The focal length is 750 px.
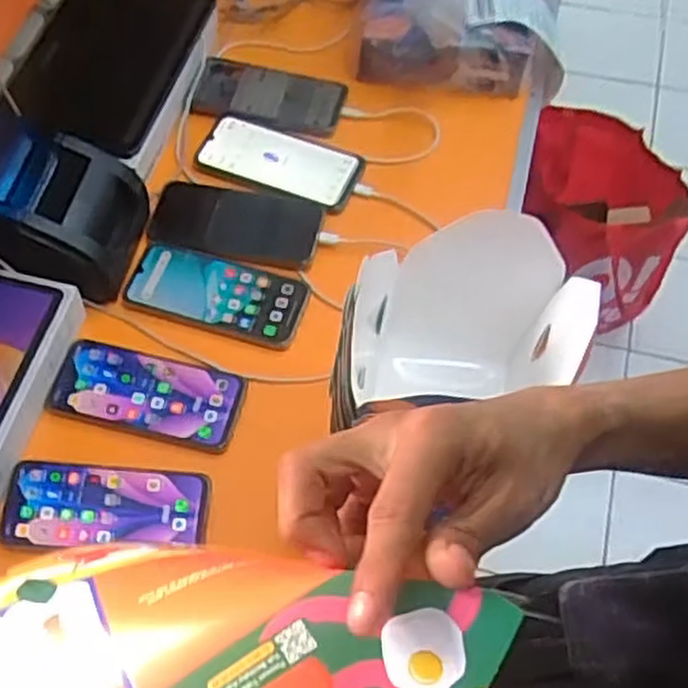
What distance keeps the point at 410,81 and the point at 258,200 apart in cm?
23.0

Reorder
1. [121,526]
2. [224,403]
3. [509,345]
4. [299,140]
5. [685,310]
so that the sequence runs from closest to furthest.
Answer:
[509,345], [121,526], [224,403], [299,140], [685,310]

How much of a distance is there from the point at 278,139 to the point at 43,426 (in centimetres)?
41.0

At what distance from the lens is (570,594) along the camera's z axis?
40.1 centimetres

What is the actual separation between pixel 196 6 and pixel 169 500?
0.590 metres

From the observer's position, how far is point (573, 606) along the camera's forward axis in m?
0.398

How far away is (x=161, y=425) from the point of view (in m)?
0.650

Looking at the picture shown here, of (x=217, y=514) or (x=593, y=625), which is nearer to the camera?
(x=593, y=625)

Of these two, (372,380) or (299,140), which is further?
(299,140)

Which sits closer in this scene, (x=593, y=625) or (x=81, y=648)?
(x=81, y=648)

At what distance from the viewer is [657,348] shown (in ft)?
7.255

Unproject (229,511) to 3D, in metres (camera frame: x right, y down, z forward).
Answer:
(-0.096, 0.141, 0.614)

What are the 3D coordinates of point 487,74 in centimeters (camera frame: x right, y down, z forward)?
(15.0, -28.8, 92.2)

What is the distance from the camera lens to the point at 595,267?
1.682m

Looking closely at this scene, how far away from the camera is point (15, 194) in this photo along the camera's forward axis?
0.687 meters

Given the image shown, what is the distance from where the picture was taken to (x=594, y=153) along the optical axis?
1897 millimetres

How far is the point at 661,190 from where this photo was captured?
192.8cm

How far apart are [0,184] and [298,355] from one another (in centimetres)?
31.0

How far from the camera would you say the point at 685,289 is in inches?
86.44

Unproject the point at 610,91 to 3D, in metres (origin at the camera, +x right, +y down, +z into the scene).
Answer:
(0.831, -0.781, 2.729)

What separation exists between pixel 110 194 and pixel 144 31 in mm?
271

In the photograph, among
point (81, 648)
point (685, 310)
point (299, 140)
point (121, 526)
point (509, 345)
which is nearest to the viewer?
point (81, 648)

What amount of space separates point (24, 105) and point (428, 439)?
71.8cm
